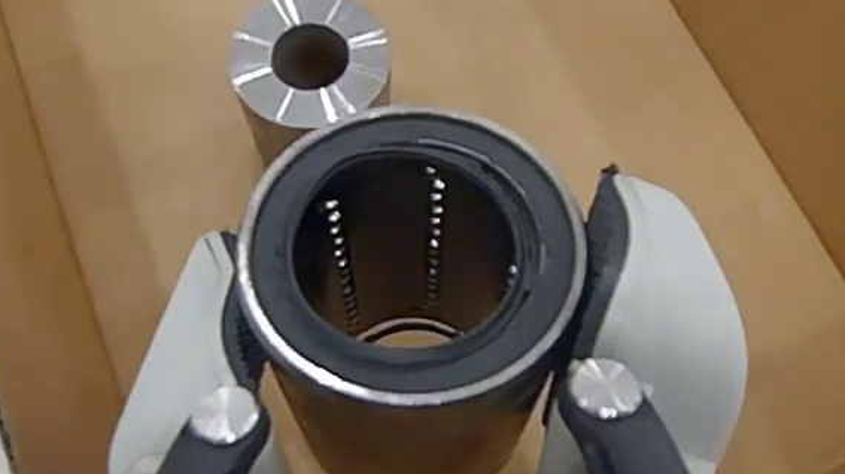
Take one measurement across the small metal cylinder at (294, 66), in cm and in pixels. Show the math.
Physical size ≈ 3.7 cm
Edge pixels: (237, 95), (379, 24)
Apparent size = √((379 − 237)² + (95 − 24)²) = 159 px
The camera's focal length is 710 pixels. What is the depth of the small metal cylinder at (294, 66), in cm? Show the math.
Depth = focal length × physical size ÷ apparent size = 710 × 3.7 ÷ 159 = 16.5 cm
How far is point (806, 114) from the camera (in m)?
0.20
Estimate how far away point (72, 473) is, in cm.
13.4
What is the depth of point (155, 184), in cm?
20.4
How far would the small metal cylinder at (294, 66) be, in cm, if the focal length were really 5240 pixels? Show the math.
Depth = focal length × physical size ÷ apparent size = 5240 × 3.7 ÷ 159 = 121.9 cm
